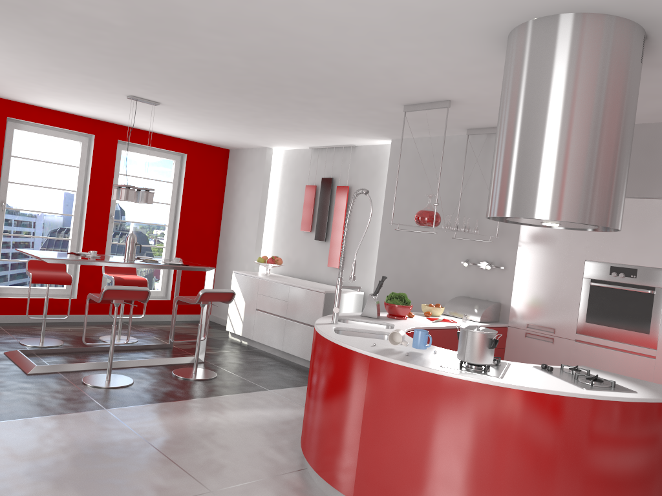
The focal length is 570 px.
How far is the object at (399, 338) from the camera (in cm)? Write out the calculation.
Endpoints: (389, 334), (407, 345)
Actual size ≈ 12.1 cm
Apparent size = √((407 − 389)² + (345 − 334)²) = 21 px
Depth = focal length × actual size ÷ apparent size = 570 × 12.1 ÷ 21 = 328.4 cm
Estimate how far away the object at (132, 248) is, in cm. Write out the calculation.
Endpoints: (134, 231), (130, 262)
Actual size ≈ 31.7 cm
Apparent size = √((134 − 130)² + (262 − 231)²) = 31 px
Depth = focal length × actual size ÷ apparent size = 570 × 31.7 ÷ 31 = 582.9 cm
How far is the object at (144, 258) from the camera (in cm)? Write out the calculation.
Endpoints: (135, 257), (153, 258)
Actual size ≈ 19.3 cm
Apparent size = √((153 − 135)² + (258 − 257)²) = 18 px
Depth = focal length × actual size ÷ apparent size = 570 × 19.3 ÷ 18 = 611.2 cm
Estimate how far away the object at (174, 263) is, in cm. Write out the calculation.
Endpoints: (162, 262), (183, 263)
Actual size ≈ 21.3 cm
Apparent size = √((183 − 162)² + (263 − 262)²) = 21 px
Depth = focal length × actual size ÷ apparent size = 570 × 21.3 ÷ 21 = 578.1 cm
